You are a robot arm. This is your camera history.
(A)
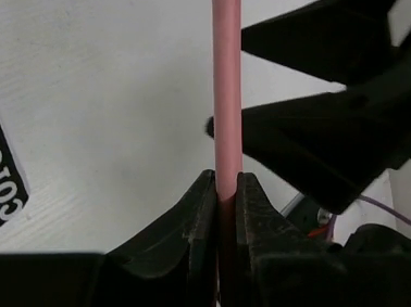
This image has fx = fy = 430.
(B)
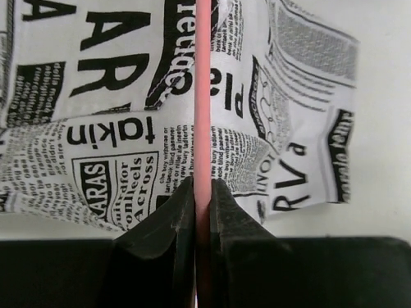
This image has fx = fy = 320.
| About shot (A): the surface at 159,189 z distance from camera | 0.342m |
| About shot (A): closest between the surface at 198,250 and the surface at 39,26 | the surface at 198,250 |
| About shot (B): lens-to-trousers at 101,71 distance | 0.200m |
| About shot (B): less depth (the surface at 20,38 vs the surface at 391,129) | the surface at 20,38 |
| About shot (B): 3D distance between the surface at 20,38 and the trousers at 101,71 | 0.064m |
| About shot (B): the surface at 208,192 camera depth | 0.117m |
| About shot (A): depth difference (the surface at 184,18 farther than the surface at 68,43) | 0.065m |
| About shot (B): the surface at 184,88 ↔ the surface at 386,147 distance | 0.312m |
